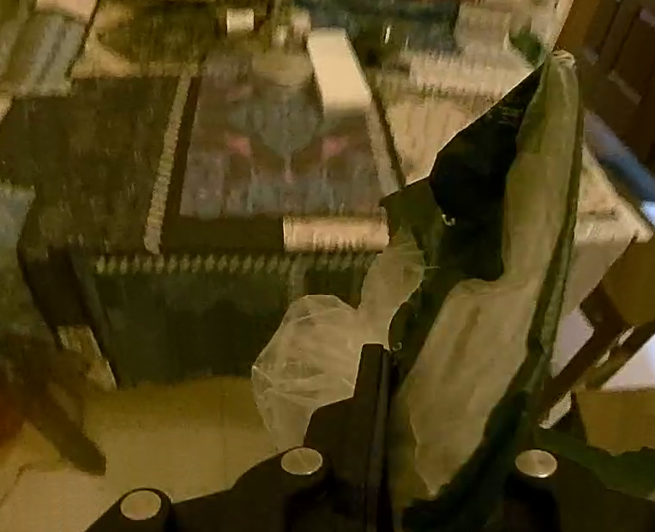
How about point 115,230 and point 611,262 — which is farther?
point 611,262

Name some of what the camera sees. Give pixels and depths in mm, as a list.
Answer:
- crumpled dark green foil bag (488,276): 96 mm

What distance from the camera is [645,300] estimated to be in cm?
78.7

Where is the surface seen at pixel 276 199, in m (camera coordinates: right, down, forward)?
(-0.043, -0.055, 0.438)

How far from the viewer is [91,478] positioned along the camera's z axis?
92.6 centimetres

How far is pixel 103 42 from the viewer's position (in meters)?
0.57

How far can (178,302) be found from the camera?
0.44 meters

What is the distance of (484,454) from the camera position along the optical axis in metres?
0.08

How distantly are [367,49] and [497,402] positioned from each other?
564 millimetres

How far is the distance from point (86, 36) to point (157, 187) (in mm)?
298

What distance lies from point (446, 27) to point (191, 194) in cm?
47.0

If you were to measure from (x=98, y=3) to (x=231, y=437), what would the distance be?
0.81 m

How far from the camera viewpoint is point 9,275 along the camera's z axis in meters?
0.39

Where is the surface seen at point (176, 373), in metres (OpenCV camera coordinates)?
(-0.164, 0.114, 0.541)

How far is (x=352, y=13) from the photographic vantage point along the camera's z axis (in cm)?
66.9

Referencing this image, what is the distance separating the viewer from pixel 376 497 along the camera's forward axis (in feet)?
0.25

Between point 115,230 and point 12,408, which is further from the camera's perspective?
point 12,408

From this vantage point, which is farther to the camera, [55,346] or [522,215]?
[55,346]
